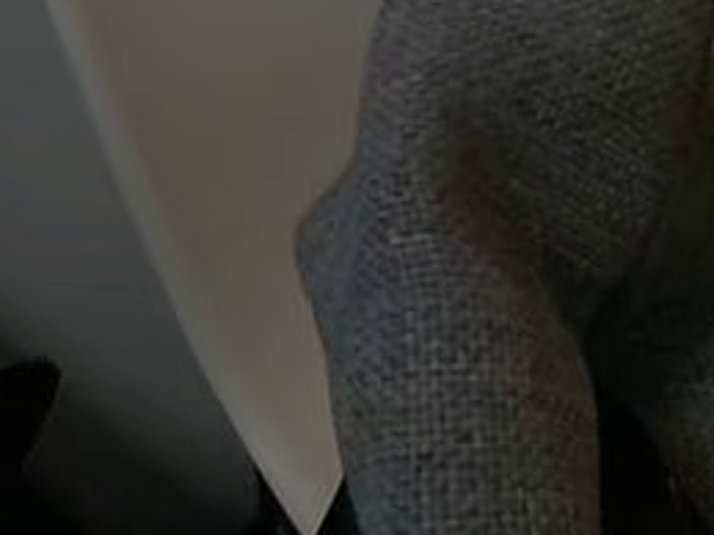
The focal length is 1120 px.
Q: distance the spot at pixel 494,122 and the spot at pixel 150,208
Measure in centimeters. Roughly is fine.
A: It comes to 48cm.
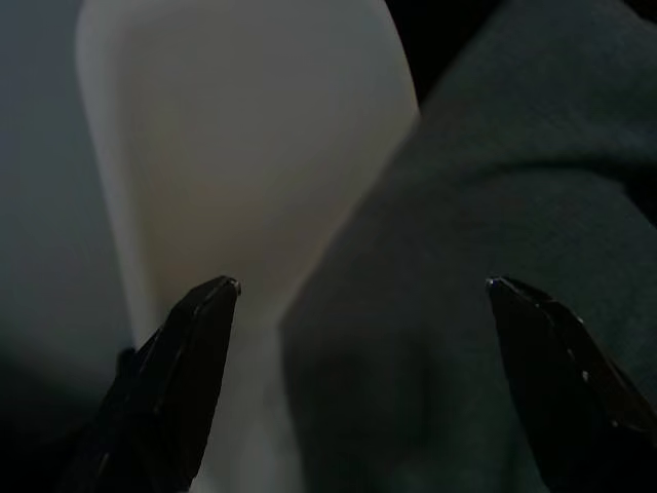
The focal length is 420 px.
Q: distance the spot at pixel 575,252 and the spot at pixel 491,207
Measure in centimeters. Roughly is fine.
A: It comes to 4cm.
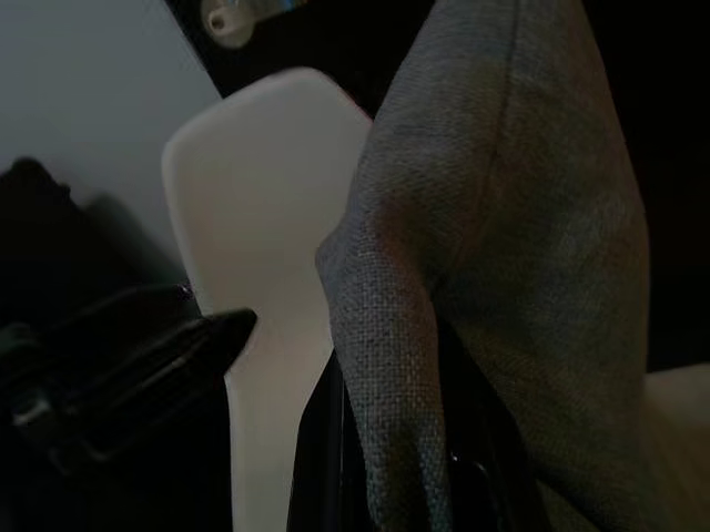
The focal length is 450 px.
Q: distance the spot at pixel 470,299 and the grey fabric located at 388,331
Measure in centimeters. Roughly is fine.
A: It comes to 4cm.
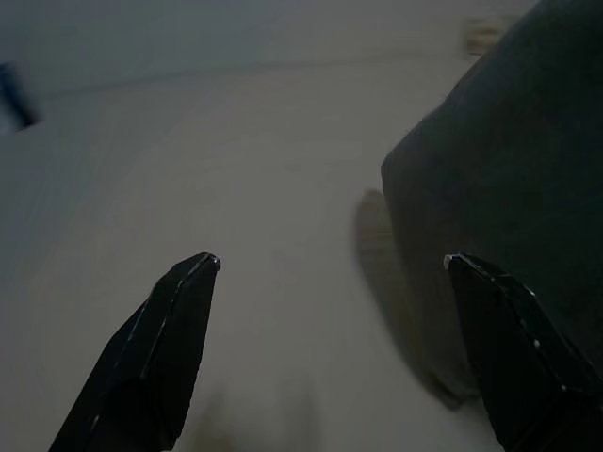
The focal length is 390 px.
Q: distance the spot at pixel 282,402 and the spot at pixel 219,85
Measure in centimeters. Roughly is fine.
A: It comes to 68cm.
